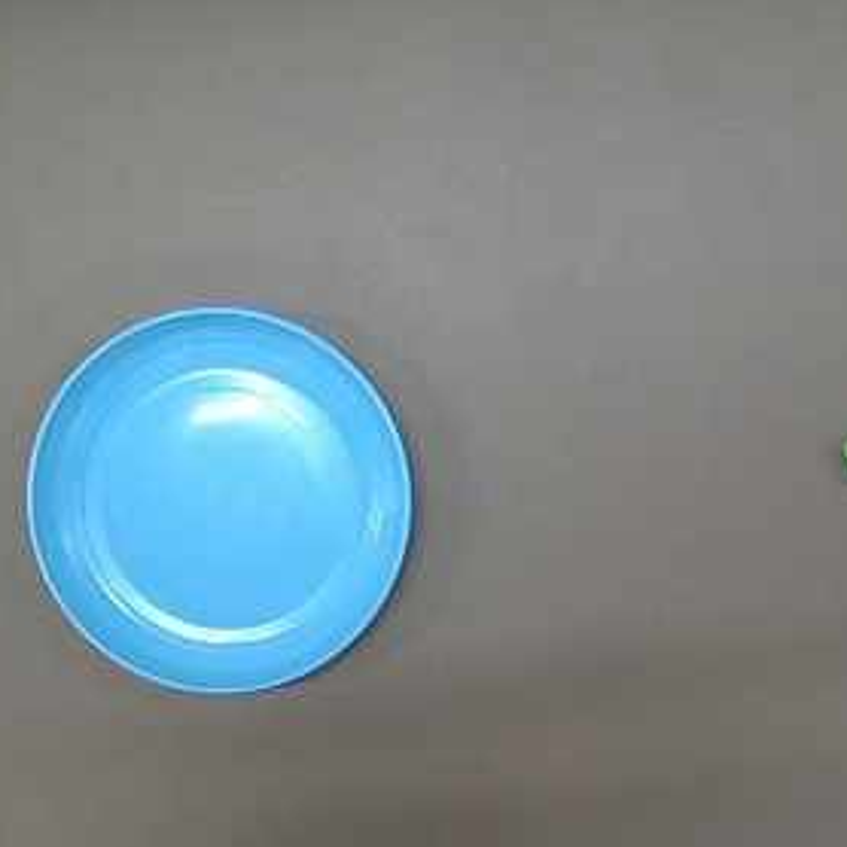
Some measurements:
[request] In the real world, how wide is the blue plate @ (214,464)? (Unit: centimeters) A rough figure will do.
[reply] I'd put it at 20 centimeters.
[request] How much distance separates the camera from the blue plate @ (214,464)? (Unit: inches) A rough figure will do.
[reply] 24 inches, roughly.
